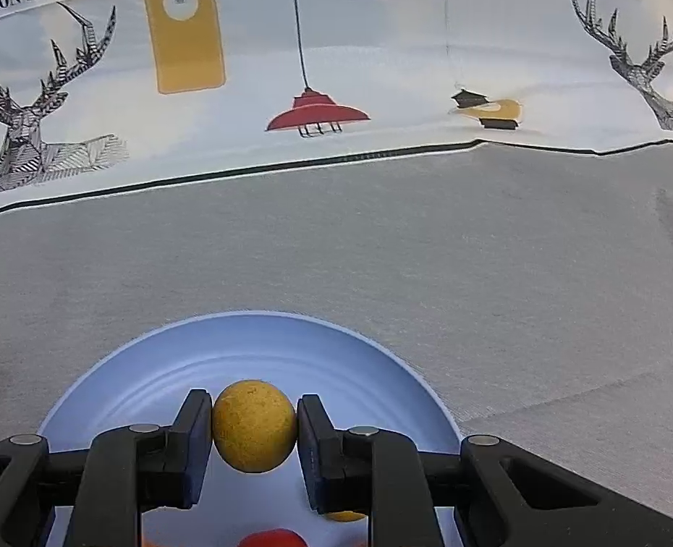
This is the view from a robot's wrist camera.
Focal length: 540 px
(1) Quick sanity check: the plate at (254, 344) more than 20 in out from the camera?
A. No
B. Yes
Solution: A
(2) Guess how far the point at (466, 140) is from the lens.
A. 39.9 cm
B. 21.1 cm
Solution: A
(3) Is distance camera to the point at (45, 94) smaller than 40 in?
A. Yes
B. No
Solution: A
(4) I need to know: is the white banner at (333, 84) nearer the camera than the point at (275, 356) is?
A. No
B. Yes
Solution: A
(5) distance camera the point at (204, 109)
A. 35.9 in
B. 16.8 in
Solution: B
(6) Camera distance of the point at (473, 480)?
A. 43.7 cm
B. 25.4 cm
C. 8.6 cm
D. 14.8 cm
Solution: C
